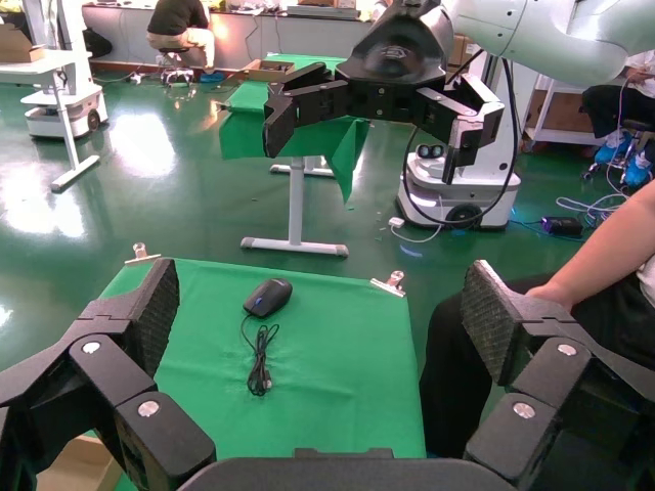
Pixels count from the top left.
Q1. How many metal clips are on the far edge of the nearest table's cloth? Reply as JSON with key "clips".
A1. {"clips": 2}

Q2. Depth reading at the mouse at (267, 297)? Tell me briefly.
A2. Approximately 76.9 centimetres.

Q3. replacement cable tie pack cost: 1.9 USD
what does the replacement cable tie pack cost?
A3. 1.9 USD

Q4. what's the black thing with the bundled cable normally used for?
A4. It's a computer mouse, used to move the pointer and click on things on a screen.

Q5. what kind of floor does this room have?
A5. It's a shiny green floor that reflects the lights.

